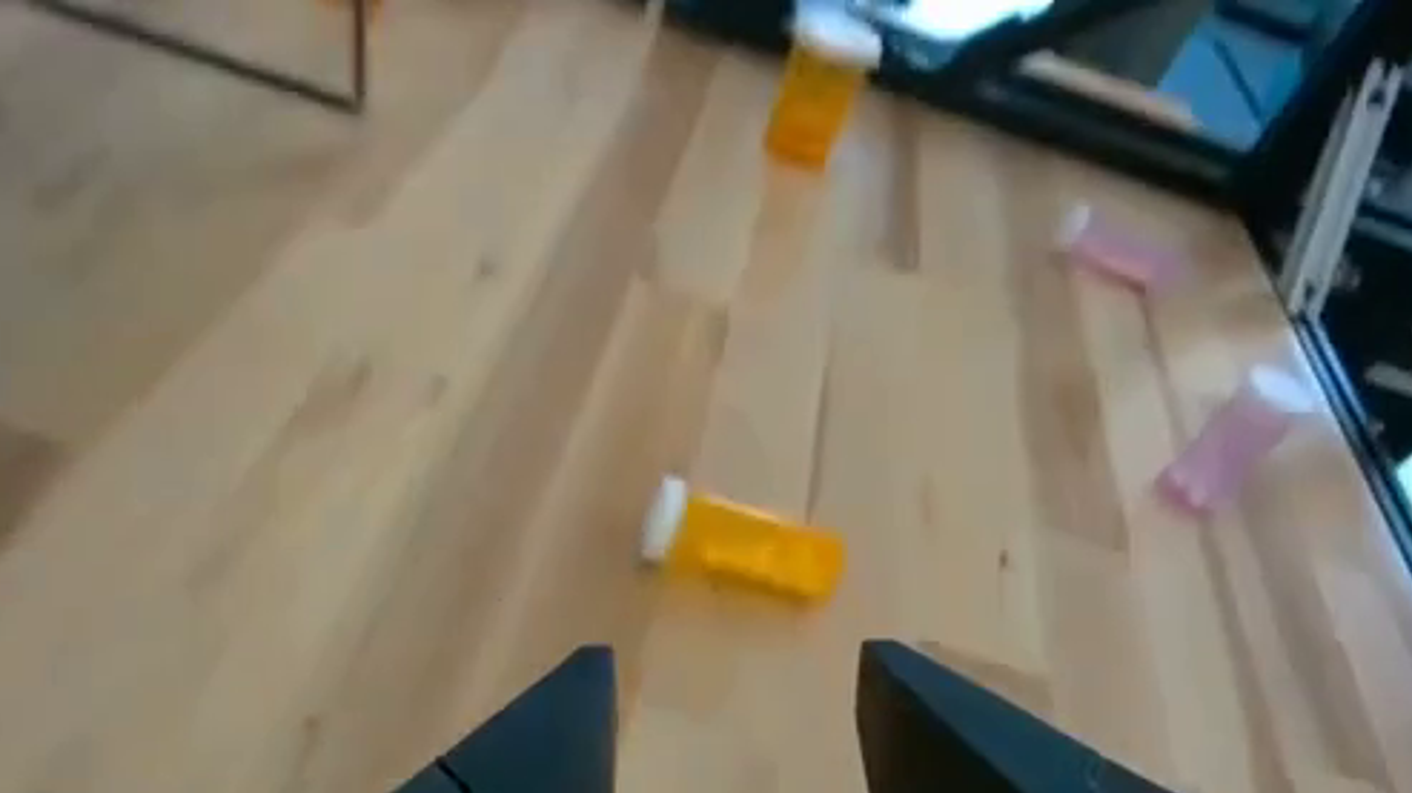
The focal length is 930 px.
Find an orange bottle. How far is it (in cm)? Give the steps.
Position in the image: (720, 539)
Opposite edges: (651, 515), (837, 583)
Apparent span = √((837 − 651)² + (583 − 515)²) = 198 px
True span ≈ 6.3 cm
Depth = focal length × true span ÷ apparent span = 930 × 6.3 ÷ 198 = 29.6 cm
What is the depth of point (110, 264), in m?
0.326
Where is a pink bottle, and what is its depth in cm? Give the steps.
Position in the image: (1250, 425)
Opposite edges: (1177, 505), (1294, 375)
Apparent span = √((1294 − 1177)² + (505 − 375)²) = 175 px
True span ≈ 6.7 cm
Depth = focal length × true span ÷ apparent span = 930 × 6.7 ÷ 175 = 35.6 cm
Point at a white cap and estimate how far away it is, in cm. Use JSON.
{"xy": [671, 499], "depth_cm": 29.2}
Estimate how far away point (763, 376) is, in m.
0.378
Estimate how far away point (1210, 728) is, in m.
0.315
